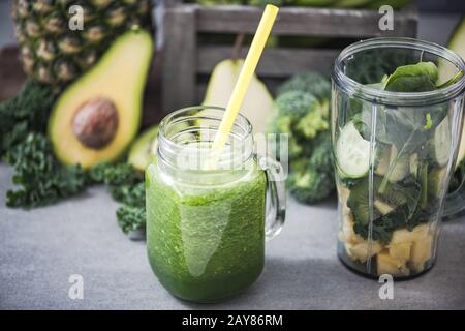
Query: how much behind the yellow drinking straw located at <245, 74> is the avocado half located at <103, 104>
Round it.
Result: 18 cm.
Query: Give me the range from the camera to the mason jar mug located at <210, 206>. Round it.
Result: 92 cm.
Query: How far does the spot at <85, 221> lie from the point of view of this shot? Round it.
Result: 104 cm.
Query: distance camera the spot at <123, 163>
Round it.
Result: 108 cm.
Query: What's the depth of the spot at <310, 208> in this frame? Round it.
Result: 106 cm.
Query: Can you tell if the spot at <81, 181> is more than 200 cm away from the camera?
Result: No.
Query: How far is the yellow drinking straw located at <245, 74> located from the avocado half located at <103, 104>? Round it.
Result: 21 cm.
